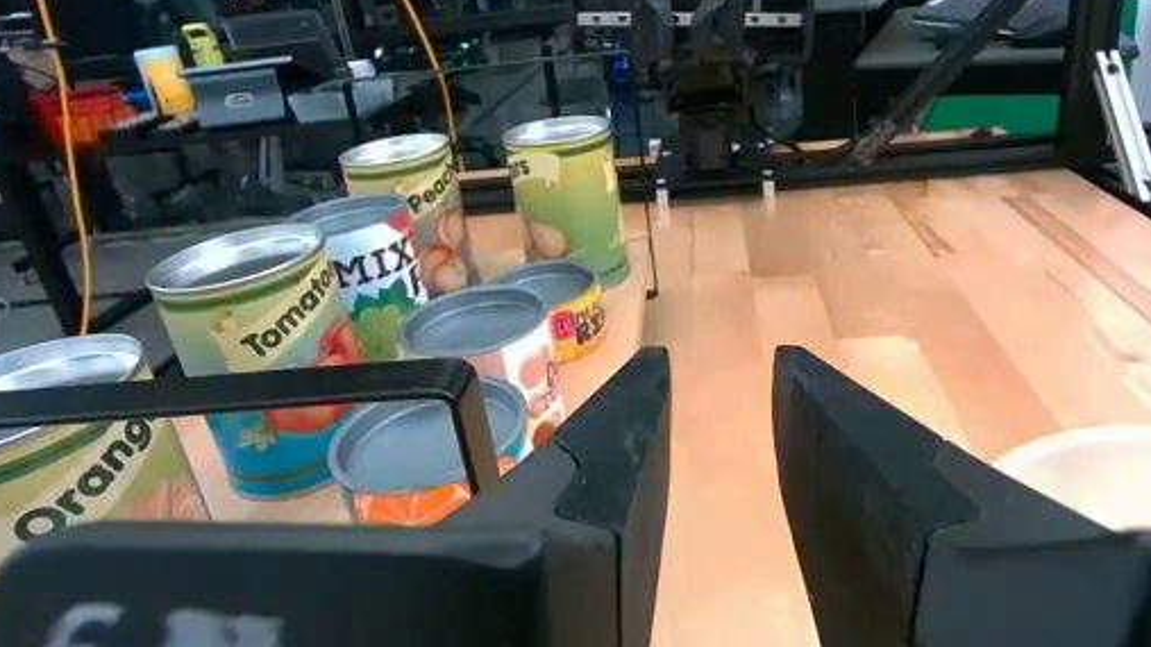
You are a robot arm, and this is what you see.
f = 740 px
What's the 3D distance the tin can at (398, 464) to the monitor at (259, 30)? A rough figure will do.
The monitor at (259, 30) lies at a distance from the tin can at (398, 464) of about 257 cm.
